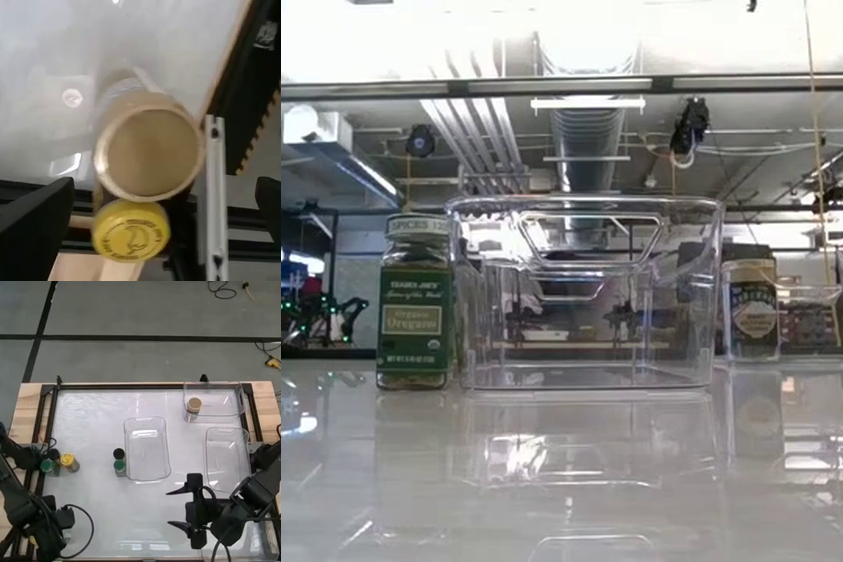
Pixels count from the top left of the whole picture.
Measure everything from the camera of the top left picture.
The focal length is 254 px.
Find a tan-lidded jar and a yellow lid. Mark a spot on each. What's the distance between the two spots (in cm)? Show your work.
Tan-lidded jar: at (145, 152), depth ≈ 12.9 cm
Yellow lid: at (131, 229), depth ≈ 15.2 cm
Gap across the image ≈ 4.8 cm
Depth gap = 15.2 − 12.9 = 2.3 cm
Distance = √(gap across the image² + depth gap²) = √(4.8² + 2.3²) = 5.3 cm
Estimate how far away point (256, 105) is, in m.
1.194
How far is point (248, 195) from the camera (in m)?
1.490
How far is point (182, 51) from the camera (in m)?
0.219
